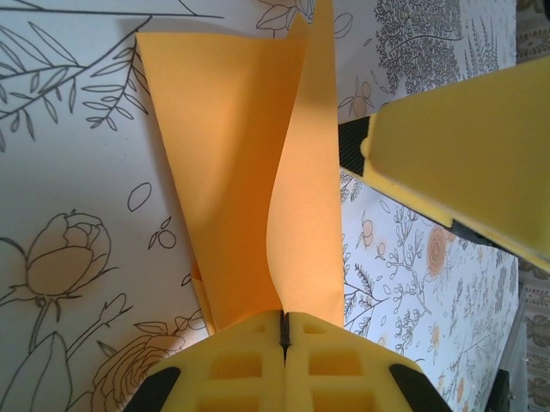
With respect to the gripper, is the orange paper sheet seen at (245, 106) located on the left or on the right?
From what I can see, left.
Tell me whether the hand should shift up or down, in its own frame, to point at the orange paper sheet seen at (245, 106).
Go up.
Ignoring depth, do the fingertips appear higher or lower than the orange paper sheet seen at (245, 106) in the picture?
The fingertips are lower in the picture.
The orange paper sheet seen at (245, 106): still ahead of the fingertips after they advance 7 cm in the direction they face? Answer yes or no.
no
